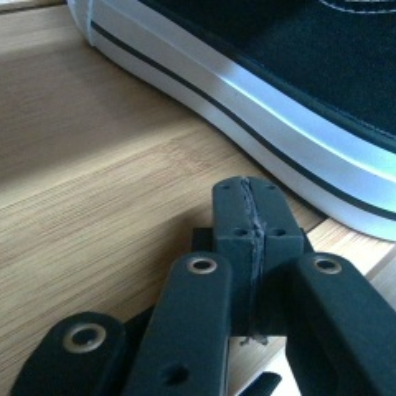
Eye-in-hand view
In this image, the depth of the shelf board at x=10, y=184 is roughly 11.7 cm.
In this image, the depth of the spot at pixel x=337, y=37 is roughly 9.9 cm.
In this image, the depth of the spot at pixel x=94, y=218 is roughly 11.2 cm.
In this image, the depth of the spot at pixel x=299, y=205 is roughly 12.4 cm.
In this image, the depth of the spot at pixel x=93, y=205 is roughly 11.6 cm.
In this image, the depth of the spot at pixel x=90, y=223 is roughly 11.1 cm.
The straight-line distance between the shelf board at x=10, y=184 and the spot at pixel x=94, y=218 is 3.1 cm.
